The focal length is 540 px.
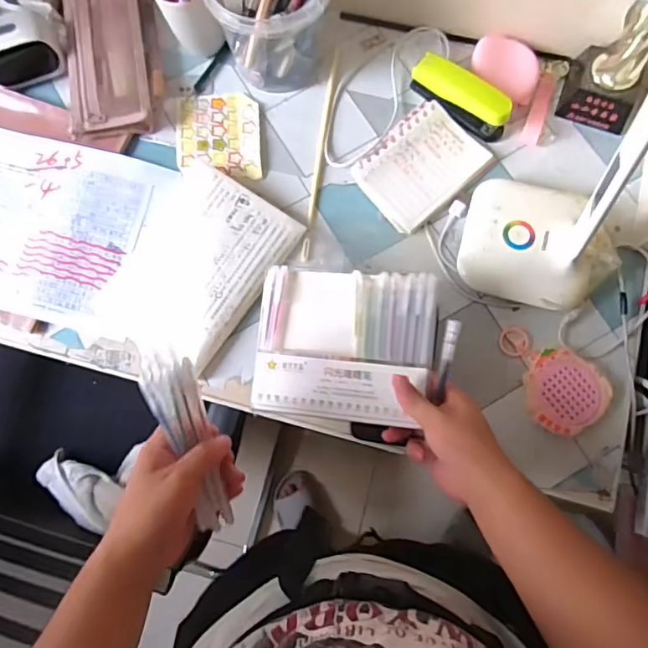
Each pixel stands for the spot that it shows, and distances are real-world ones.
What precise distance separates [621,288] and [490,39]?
0.32m

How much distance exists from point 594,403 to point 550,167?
0.28m

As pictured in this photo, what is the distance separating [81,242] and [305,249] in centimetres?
25.4

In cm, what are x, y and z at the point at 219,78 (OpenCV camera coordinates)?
(-12.8, -30.1, 65.8)

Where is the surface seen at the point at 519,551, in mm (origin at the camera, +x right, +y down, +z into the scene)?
(150, 175, 412)

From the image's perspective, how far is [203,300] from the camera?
1.901 ft

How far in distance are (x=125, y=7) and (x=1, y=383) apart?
2.119ft

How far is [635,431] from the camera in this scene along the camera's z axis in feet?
1.85

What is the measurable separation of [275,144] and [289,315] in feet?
0.74

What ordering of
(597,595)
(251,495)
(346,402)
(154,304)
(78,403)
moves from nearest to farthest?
(597,595)
(346,402)
(154,304)
(78,403)
(251,495)

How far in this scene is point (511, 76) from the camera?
2.040ft

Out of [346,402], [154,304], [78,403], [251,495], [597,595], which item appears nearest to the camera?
[597,595]

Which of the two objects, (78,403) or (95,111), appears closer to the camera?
(95,111)

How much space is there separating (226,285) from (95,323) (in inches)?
6.09

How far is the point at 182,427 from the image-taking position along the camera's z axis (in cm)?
43.5

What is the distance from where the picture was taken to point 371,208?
2.013 ft

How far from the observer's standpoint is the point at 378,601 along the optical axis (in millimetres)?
401

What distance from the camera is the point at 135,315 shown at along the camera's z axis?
595 mm

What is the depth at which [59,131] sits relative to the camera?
0.63 m

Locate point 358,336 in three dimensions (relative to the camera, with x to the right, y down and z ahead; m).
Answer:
(0.034, 0.012, 0.524)

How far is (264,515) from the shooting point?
1.24 meters

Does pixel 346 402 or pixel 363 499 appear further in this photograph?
pixel 363 499

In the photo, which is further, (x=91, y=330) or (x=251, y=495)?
(x=251, y=495)
